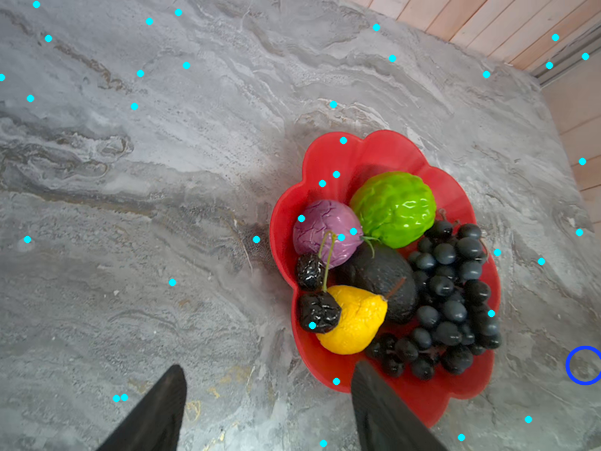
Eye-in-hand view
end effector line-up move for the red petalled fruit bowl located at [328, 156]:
0.06 meters to the right; 0.04 meters up
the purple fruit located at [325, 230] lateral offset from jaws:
0.05 meters to the right
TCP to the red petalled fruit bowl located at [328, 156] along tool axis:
0.19 meters
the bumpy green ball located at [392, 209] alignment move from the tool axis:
0.12 meters to the right; 0.00 meters up
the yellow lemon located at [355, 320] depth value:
0.19 meters
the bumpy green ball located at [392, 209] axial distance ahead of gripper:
0.15 meters
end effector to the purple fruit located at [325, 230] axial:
0.12 meters
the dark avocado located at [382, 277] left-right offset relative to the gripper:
0.10 meters to the right
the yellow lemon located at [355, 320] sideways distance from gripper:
0.07 meters to the right
